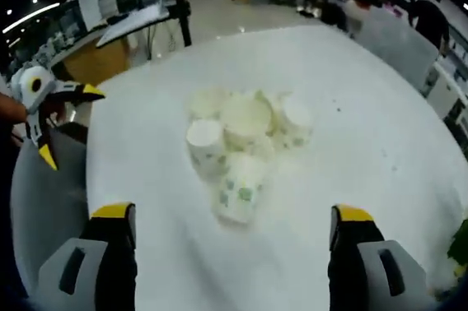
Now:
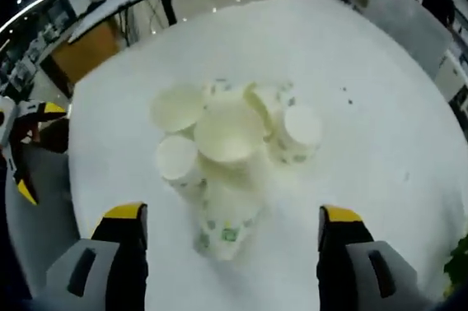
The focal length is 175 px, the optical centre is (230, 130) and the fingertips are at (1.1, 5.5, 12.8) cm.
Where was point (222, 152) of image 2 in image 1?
[240, 130]
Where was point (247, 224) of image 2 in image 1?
[259, 188]
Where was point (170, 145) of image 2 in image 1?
[200, 123]
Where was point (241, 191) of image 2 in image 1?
[255, 159]
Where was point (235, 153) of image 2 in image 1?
[250, 131]
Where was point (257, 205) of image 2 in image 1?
[265, 175]
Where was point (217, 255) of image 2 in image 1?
[235, 214]
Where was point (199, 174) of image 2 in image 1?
[221, 149]
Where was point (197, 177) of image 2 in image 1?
[219, 152]
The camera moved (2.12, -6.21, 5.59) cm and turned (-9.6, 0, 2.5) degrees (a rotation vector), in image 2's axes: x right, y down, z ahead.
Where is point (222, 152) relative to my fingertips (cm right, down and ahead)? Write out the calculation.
Same point in image 1: (240, 130)
Lens distortion: small
With the camera's turn undone = (240, 130) rotated by (9.6, 0, -2.5) degrees = (239, 100)
Shift in y = 100 − 152 = -52 px
Pixels from centre = 100 − 130 = -30 px
Depth = (focal length × move down − pixels from centre × move ahead) ÷ shift = (175 × (-6.21) − (-30) × 5.59) ÷ (-52) = (-1086.75 − (-167.7)) ÷ (-52) = -919.05 ÷ (-52) = 17.7 cm
Right of the camera = (x − centre x) × depth ÷ focal length = (222 − 230) × 17.7 ÷ 175 = -0.8 cm
Down from the camera = (y − centre y) × depth ÷ focal length = (152 − 130) × 17.7 ÷ 175 = 2.2 cm
Offset = (right, down, depth) − fingertips = (-0.8, 2.2, 17.7) − (1.1, 5.5, 12.8) = (-1.9, -3.3, 4.9) cm
Would closing now pinch that exact spot? no
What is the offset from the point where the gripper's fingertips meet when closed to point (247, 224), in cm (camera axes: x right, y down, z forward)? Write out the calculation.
Same point in image 1: (259, 188)
Lens distortion: too large to triangulate
Estimated depth ≈ 16.1 cm
Right of the camera ≈ 1.8 cm
Down from the camera ≈ 9.7 cm
Offset = (right, down, depth) − fingertips = (1.8, 9.7, 16.1) − (1.1, 5.5, 12.8) = (0.7, 4.2, 3.3) cm
Would closing now pinch that exact spot? no
